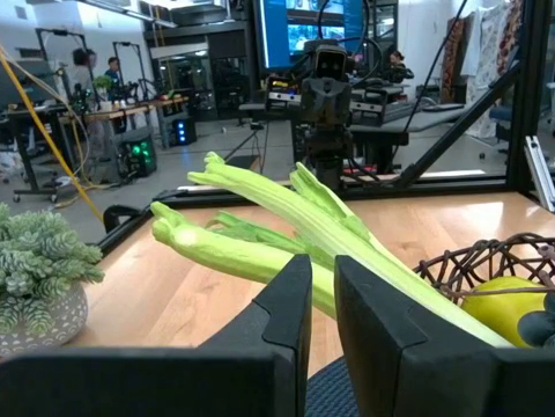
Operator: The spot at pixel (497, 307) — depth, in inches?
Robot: Around 7.7 in.
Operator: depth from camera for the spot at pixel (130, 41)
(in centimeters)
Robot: Around 540.9 cm.
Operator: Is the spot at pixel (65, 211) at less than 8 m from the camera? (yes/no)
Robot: Yes.
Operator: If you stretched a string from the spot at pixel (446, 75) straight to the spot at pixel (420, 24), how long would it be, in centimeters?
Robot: Around 96.2 cm.
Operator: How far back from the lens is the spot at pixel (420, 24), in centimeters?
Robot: Around 573.3 cm.
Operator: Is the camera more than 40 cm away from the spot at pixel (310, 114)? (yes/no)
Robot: Yes.
